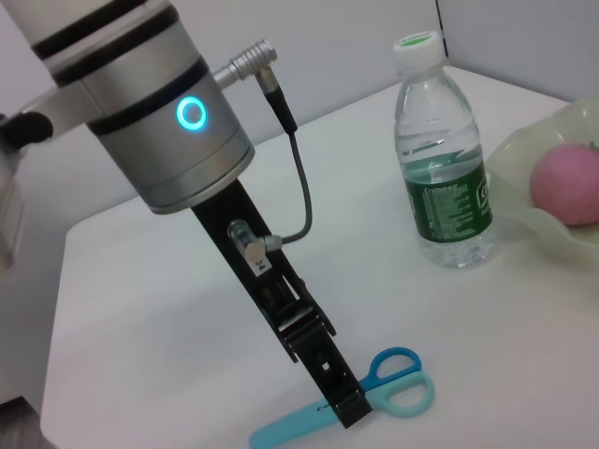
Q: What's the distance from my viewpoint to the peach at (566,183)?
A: 0.420 m
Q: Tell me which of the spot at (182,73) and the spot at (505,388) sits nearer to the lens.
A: The spot at (182,73)
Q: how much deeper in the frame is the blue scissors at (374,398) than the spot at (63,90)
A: 0.128 m
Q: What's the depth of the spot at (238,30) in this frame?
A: 0.753 m
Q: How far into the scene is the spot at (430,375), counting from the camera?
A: 0.371 m
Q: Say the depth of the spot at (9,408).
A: 1.668 m
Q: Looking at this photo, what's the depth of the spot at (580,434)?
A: 0.305 m
